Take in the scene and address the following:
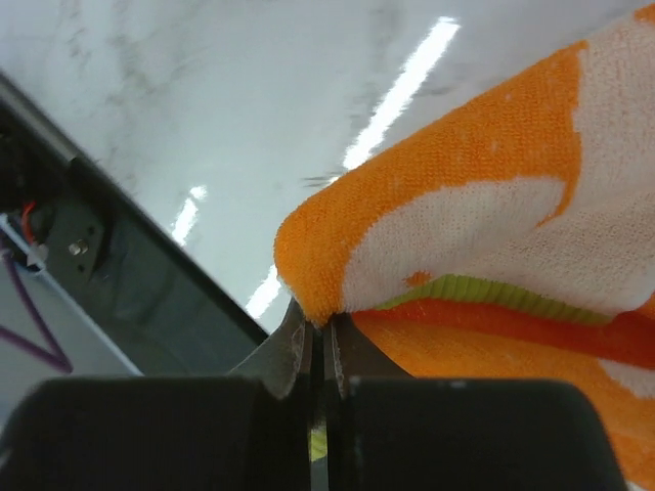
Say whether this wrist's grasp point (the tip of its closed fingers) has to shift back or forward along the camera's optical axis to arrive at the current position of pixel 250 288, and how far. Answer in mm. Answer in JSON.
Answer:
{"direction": "forward", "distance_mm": 86}

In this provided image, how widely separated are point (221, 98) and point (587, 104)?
158 millimetres

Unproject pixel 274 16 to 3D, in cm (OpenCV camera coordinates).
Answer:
(-2.2, -10.0, 17.3)

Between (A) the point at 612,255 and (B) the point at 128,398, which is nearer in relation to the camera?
(B) the point at 128,398

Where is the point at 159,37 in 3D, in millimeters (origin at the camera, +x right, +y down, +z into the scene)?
(-86, -109, 206)

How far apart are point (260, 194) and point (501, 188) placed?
127 millimetres

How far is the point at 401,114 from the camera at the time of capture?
0.161 m

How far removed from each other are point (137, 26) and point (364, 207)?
0.590 ft

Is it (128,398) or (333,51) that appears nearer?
(128,398)

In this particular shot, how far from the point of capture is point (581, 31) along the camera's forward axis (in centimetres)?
12.6

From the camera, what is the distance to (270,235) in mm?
215

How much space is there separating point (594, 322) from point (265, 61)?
17.2 cm

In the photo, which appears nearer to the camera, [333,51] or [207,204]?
[333,51]

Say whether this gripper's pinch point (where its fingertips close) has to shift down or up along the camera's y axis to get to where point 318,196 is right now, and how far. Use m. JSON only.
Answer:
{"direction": "up", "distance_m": 0.036}

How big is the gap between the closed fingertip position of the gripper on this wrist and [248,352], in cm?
11.9

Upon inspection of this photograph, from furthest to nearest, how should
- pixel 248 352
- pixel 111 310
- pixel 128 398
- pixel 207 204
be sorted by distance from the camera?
pixel 111 310, pixel 248 352, pixel 207 204, pixel 128 398

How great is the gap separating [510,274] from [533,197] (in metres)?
0.036

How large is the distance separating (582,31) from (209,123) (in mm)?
165

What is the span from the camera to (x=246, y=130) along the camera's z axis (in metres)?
0.200

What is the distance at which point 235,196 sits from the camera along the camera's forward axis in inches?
8.55

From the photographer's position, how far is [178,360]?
28.8 cm

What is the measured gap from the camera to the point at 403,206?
0.377 feet

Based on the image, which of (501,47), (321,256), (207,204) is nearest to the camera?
(321,256)

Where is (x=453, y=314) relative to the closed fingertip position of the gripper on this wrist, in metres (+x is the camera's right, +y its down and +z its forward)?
(0.049, 0.004, -0.002)

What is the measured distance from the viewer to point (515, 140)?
0.111 m

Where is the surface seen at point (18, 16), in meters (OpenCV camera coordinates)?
(-0.195, -0.146, 0.252)

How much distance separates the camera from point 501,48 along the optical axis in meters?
0.138
